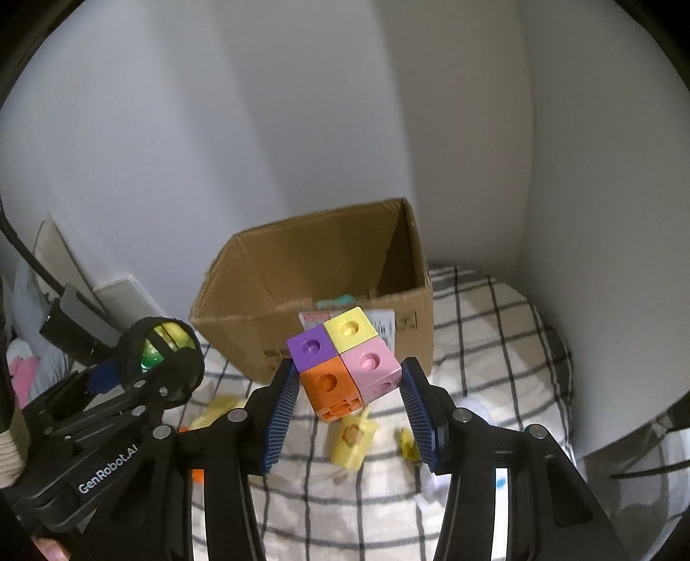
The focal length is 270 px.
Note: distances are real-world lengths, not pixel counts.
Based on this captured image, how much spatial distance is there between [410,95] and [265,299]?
33.7 cm

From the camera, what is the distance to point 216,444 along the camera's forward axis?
6.0 centimetres

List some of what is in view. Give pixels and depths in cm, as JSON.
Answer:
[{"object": "block cube", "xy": [345, 358], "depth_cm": 11.1}]

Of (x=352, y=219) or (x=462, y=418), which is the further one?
(x=352, y=219)

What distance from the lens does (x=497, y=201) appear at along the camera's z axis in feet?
1.052

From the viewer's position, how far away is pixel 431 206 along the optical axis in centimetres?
34.8

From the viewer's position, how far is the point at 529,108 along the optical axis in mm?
211

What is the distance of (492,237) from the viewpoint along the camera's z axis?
1.194 feet

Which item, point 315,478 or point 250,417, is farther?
point 315,478

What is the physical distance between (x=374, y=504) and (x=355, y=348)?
0.200m

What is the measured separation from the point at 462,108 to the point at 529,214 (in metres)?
0.187

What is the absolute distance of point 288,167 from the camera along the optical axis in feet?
1.071

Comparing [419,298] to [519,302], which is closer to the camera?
[419,298]

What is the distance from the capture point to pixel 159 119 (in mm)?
257

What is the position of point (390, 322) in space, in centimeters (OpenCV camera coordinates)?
(3.3, 2.2, 20.4)

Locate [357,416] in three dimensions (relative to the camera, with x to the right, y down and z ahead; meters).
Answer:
(0.009, 0.119, 0.236)

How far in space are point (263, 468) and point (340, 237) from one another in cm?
27.9

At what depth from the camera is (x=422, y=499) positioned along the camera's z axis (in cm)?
18.7
